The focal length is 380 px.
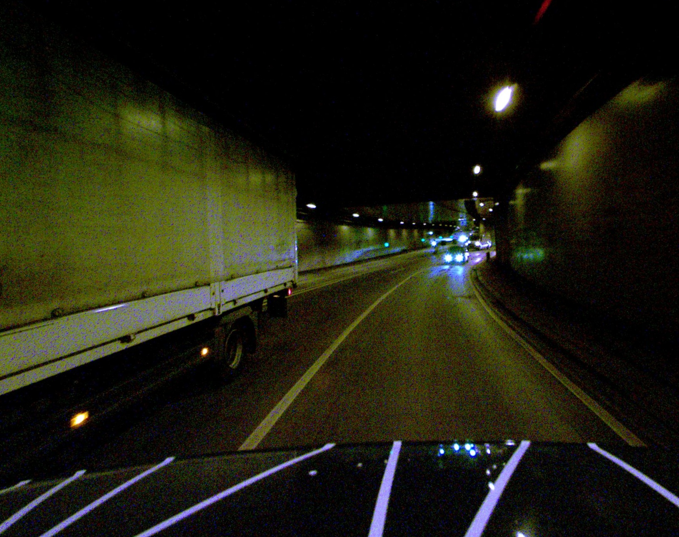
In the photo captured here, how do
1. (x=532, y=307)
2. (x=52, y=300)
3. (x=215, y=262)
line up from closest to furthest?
(x=52, y=300)
(x=215, y=262)
(x=532, y=307)

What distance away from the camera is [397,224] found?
5677 cm

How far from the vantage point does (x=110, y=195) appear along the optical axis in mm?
2854

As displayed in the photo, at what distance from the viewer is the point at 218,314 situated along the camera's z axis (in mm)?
4256

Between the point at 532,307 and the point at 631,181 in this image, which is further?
the point at 532,307

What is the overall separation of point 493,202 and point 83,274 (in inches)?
1211

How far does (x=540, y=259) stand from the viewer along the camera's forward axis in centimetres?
1148

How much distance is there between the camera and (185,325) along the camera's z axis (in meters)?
3.68

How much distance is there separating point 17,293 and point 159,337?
1.19 meters

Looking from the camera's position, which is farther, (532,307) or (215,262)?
(532,307)

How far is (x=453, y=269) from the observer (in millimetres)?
25079

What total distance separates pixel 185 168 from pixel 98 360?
1779 mm

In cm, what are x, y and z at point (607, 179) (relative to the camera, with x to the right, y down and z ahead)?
(497, -163, 623)

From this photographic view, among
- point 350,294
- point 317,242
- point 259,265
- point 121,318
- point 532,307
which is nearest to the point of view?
point 121,318

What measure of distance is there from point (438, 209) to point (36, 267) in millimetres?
34589

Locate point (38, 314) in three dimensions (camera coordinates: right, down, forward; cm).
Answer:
(-160, 24, 238)

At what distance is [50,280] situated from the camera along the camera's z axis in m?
2.45

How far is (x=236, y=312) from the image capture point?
4694mm

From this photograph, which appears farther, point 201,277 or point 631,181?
point 631,181

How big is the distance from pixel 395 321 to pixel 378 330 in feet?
3.86

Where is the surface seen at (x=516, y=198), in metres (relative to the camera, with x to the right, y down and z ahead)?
(8.37, -3.24, 16.50)

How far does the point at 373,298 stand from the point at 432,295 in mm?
2073

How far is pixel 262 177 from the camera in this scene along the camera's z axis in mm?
5403
